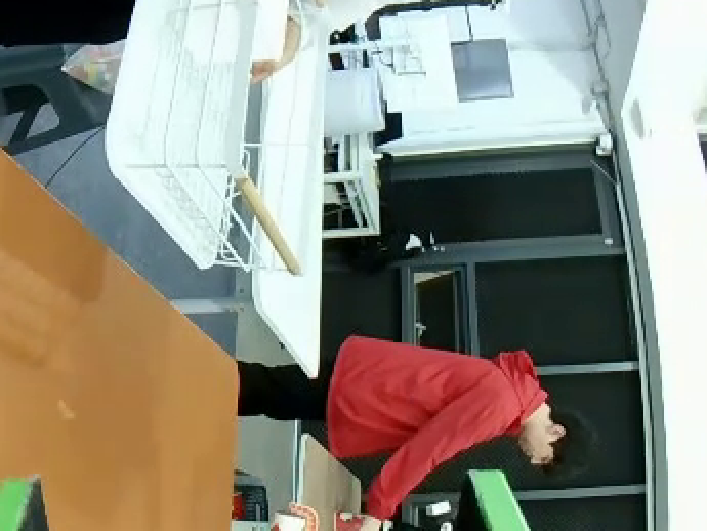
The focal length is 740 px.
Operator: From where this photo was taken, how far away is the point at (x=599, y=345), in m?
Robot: 4.104 m.
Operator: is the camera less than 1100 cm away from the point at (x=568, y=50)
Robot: Yes.
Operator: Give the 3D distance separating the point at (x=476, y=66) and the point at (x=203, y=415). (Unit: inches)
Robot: 117.7 in.
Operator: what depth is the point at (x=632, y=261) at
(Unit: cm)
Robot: 422.0 cm.
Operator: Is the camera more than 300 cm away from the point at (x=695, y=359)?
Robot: Yes.
